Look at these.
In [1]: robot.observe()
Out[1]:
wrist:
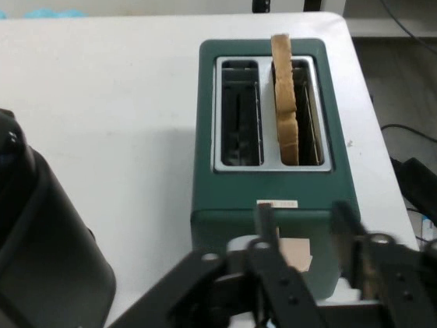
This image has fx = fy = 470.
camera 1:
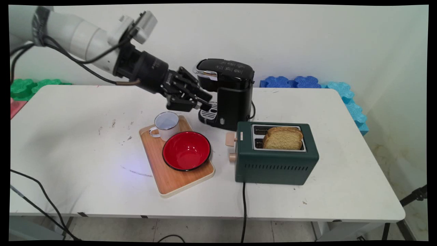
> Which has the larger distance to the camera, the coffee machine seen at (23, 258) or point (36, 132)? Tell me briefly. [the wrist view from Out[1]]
That's point (36, 132).
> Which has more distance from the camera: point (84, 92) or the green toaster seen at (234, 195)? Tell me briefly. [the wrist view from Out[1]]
Point (84, 92) is the farther one.
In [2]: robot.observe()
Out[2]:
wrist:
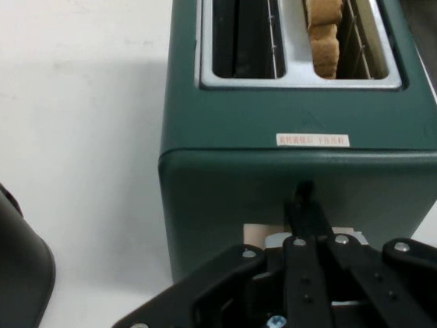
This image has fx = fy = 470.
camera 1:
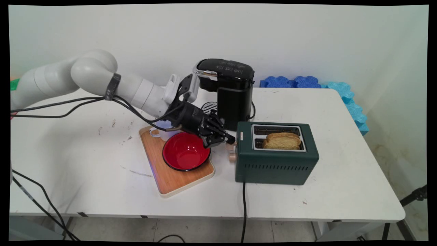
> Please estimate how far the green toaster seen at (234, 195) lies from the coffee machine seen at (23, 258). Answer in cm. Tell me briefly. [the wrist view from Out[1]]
About 14.8 cm.
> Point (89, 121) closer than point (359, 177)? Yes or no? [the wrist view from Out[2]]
No.
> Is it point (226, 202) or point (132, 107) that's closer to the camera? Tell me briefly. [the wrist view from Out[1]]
Point (226, 202) is nearer the lens.
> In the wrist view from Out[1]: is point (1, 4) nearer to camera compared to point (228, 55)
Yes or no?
No.
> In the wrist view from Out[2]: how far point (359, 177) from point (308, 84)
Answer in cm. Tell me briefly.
About 5.0 cm, straight-line.
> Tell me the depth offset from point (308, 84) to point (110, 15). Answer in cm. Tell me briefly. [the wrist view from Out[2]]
Approximately 30.5 cm.
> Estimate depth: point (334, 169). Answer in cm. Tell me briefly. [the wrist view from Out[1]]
It's 36.8 cm away.
